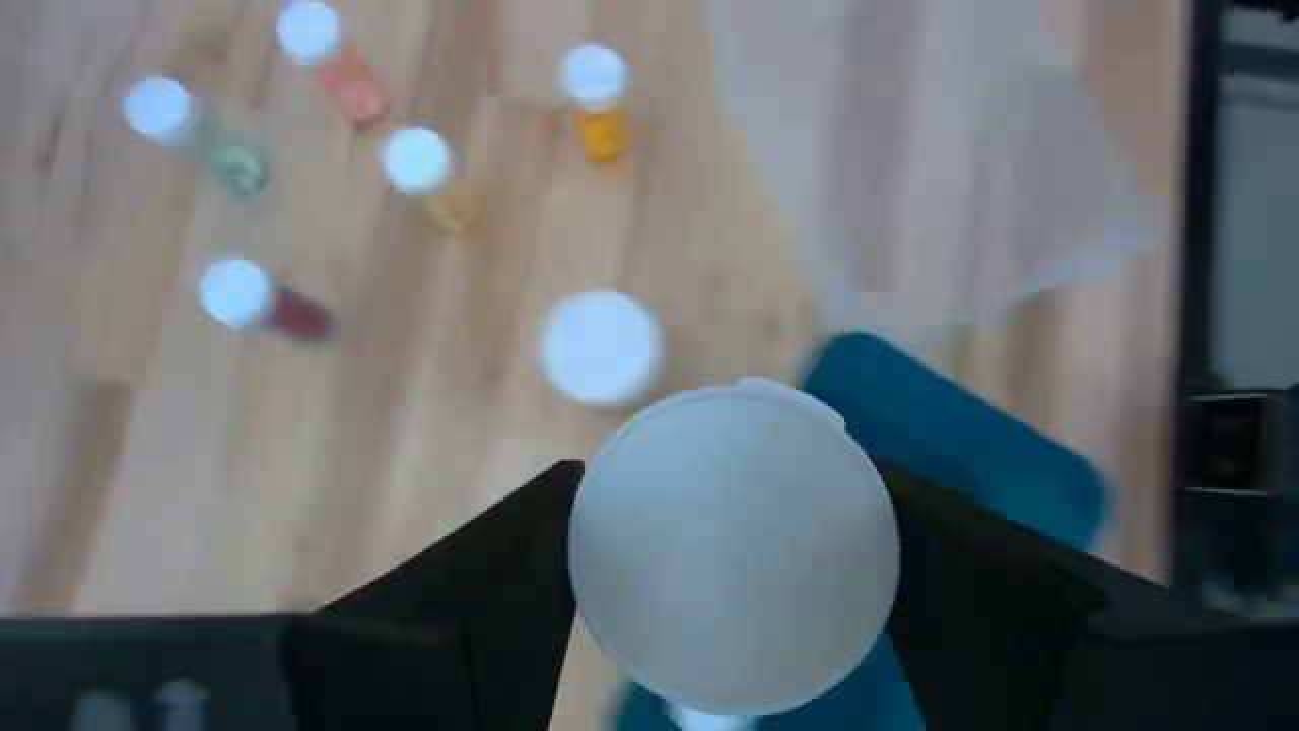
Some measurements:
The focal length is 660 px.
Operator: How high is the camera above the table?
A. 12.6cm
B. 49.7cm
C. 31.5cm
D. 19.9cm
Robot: C. 31.5cm
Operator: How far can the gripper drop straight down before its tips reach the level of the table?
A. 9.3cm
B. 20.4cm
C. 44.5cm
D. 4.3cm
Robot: B. 20.4cm
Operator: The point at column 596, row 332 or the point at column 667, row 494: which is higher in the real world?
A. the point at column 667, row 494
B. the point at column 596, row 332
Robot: A. the point at column 667, row 494
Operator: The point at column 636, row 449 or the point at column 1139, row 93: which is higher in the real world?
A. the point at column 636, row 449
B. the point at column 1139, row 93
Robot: A. the point at column 636, row 449
